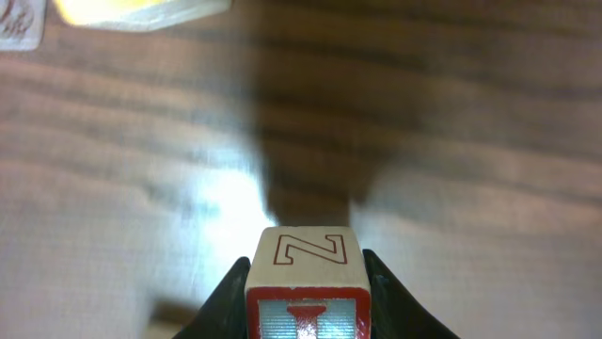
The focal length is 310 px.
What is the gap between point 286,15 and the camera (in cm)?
8.8

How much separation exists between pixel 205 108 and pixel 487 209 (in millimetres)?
104

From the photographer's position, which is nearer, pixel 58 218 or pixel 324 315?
pixel 324 315

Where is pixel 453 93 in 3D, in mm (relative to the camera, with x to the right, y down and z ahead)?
(48, -23, 94)

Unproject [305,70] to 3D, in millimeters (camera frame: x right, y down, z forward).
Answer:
(2, -30, 93)

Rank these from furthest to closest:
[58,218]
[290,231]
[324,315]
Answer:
1. [58,218]
2. [290,231]
3. [324,315]

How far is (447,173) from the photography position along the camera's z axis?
0.342 ft

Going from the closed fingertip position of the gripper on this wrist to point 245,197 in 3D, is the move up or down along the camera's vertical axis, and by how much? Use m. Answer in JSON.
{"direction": "up", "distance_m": 0.024}

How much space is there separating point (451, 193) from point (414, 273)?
36 millimetres

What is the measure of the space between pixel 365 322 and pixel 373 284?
1.0cm

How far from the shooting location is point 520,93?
93 mm

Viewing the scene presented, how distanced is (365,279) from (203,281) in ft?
0.252

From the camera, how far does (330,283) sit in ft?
0.238

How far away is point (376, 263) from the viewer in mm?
82

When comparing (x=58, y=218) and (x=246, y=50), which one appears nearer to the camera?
(x=246, y=50)

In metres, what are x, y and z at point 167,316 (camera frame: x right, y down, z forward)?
(-0.057, 0.066, 0.134)

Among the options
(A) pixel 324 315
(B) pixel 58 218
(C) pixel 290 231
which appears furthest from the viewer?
(B) pixel 58 218

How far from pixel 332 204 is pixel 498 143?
0.058m

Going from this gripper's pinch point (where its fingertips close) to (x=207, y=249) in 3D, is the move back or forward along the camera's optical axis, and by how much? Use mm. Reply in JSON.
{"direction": "forward", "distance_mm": 25}

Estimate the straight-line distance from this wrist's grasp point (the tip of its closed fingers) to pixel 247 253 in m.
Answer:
0.031

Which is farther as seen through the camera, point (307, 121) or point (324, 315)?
point (307, 121)

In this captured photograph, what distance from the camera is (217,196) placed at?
110 millimetres

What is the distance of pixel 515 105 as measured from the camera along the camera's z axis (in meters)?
0.095

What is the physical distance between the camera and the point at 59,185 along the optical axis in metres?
0.111

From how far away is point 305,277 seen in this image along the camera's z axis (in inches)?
2.94

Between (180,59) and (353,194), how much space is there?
72 mm

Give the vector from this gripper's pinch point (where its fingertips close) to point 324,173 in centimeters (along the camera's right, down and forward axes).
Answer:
(0.9, -3.3, 1.1)
